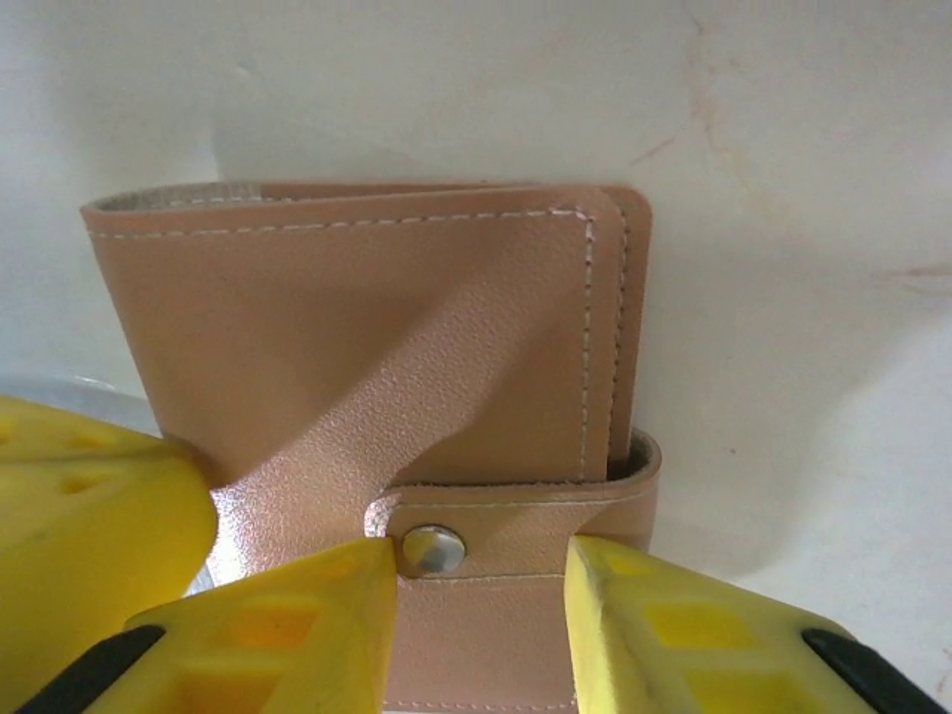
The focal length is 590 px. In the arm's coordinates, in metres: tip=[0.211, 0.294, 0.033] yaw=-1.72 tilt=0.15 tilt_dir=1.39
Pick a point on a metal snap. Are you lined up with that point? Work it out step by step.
Metal snap: at (433, 549)
Going straight down, the gripper lands at: (481, 566)
Gap right in the picture ≈ -0.008 m
Gap up in the picture ≈ 0.005 m
Picture right, in the arm's axes = (cos(yaw), sin(yaw)) = (cos(-1.72), sin(-1.72)) = (-0.149, -0.989)
Picture up, in the arm's axes = (-sin(yaw), cos(yaw)) = (0.989, -0.149)
Move = gap right × picture right + gap up × picture up = -0.008 × (-0.149, -0.989) + 0.005 × (0.989, -0.149) = (0.006, 0.007) m
New position = tip + move = (0.211, 0.294) + (0.006, 0.007) = (0.217, 0.301) m
Length of the move = √(0.006² + 0.007²) = 0.009 m
Lined up (within 0.02 m)? 0.009 < 0.02, so yes
